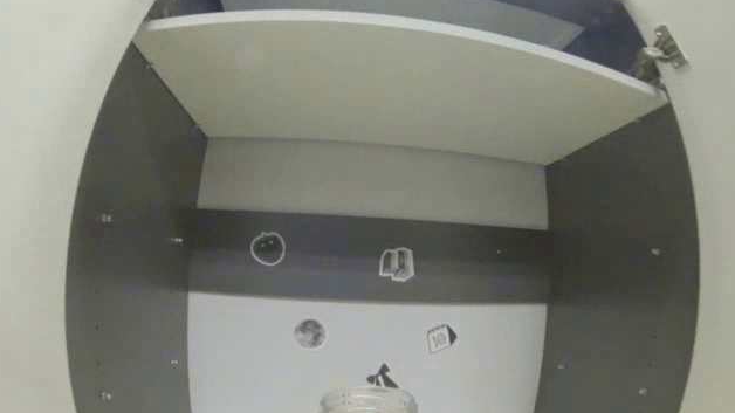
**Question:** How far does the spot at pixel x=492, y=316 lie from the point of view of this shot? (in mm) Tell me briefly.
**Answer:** The spot at pixel x=492, y=316 sits 491 mm from the camera.

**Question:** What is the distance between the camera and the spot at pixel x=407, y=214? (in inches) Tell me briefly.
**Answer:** The camera is separated from the spot at pixel x=407, y=214 by 20.0 in.

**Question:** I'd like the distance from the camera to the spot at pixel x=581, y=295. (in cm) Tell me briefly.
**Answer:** In camera coordinates, the spot at pixel x=581, y=295 has a depth of 42.7 cm.

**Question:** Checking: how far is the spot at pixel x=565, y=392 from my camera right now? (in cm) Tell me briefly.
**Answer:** In this image, the depth of the spot at pixel x=565, y=392 is roughly 40.2 cm.

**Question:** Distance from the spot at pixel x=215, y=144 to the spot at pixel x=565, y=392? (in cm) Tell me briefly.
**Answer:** From the spot at pixel x=565, y=392 to the spot at pixel x=215, y=144 it is 63.0 cm.

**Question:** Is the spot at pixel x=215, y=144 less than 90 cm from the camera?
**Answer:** yes

